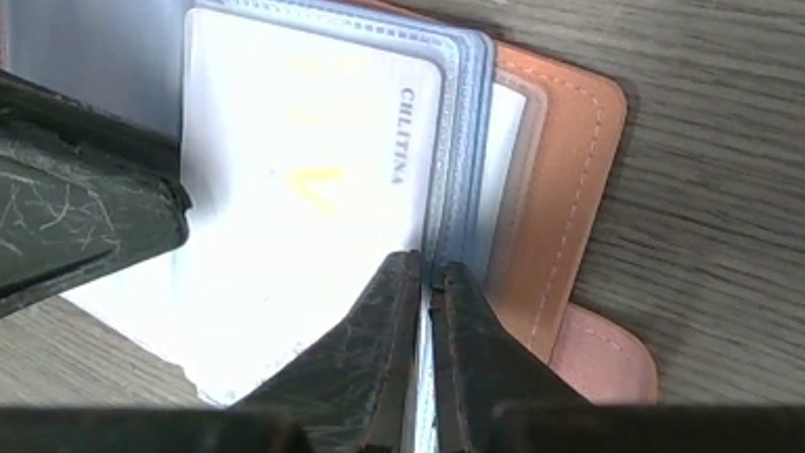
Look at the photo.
**left or right to line up w/ the card holder at (562, 156)?**
Right

**how far in front of the tool tip is the card holder at (562, 156), along the approach
Give it in m.**
0.008 metres

